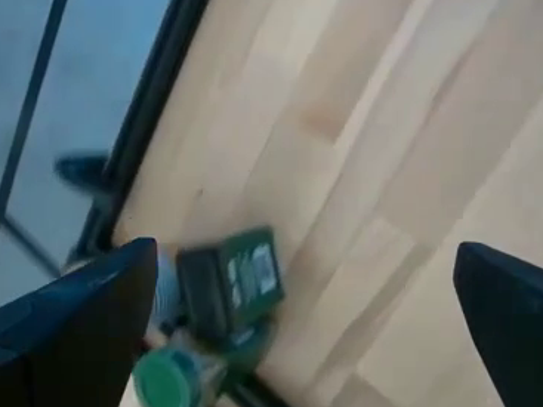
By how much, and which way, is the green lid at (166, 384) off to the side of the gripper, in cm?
6.4 centimetres left

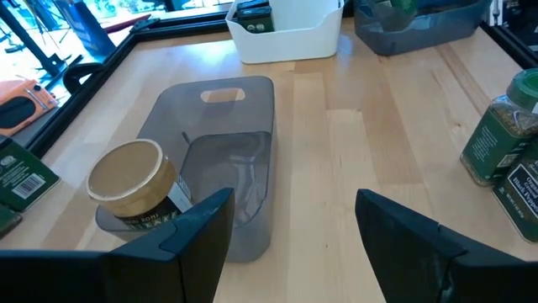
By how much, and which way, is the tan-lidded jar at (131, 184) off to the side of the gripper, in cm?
11.6 centimetres left

